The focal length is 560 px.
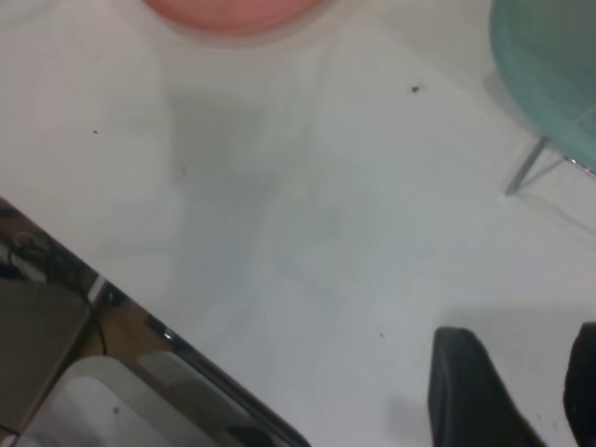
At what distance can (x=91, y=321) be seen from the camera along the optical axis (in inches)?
54.64

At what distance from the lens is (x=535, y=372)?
354 mm

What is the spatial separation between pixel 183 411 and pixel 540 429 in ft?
1.745

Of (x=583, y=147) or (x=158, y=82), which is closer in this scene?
(x=583, y=147)

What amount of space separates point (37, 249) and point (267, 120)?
40.31 inches

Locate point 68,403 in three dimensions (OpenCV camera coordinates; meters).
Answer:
(-0.304, 0.238, 0.775)

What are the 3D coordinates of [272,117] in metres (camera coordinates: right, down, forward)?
(-0.015, -0.083, 0.427)

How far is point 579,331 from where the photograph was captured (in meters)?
0.347

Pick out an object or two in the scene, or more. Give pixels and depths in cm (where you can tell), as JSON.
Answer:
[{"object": "rack wire", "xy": [525, 173]}, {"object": "mint plate", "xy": [548, 66], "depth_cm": 32.6}]

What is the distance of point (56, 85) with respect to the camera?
1.565ft

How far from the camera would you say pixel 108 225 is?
1.455 feet

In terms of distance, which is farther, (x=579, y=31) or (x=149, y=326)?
(x=149, y=326)

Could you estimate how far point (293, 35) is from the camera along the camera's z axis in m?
0.435

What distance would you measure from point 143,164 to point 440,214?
0.229 meters

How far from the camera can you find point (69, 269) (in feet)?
4.167

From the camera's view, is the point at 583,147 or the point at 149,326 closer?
the point at 583,147

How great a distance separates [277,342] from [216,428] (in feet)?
1.564

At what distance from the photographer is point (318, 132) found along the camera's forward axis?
0.417 metres
